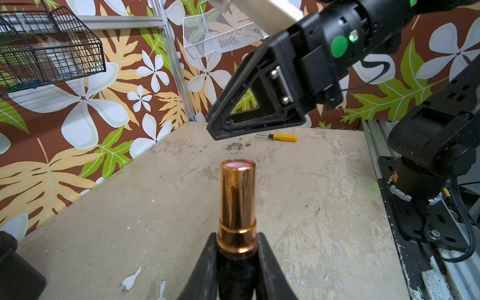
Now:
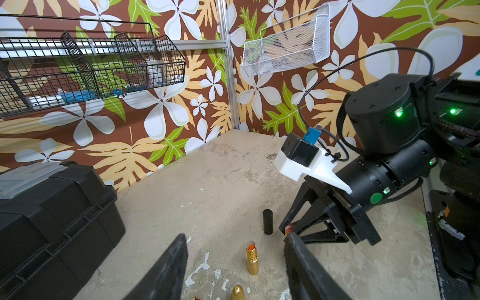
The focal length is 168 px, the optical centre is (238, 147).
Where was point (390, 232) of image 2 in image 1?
[351, 207]
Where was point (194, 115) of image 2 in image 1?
[136, 111]
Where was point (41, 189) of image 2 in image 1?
out of view
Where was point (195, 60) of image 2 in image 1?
[123, 43]
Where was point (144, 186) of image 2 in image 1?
[76, 211]
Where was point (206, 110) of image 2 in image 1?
[150, 104]
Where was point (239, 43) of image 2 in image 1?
[179, 21]
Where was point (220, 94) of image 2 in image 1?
[166, 83]
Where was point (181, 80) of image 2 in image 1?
[102, 69]
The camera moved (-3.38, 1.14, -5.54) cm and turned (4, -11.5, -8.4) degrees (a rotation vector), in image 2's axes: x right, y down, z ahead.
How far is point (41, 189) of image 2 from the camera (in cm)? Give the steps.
Match in image 1: out of view, so can't triangulate
Estimated depth: about 25.9 cm
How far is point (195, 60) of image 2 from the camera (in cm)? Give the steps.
Match in image 1: (123, 43)
Lens distortion: small, but non-square pixels can throw off triangulation
Estimated depth: about 71.4 cm
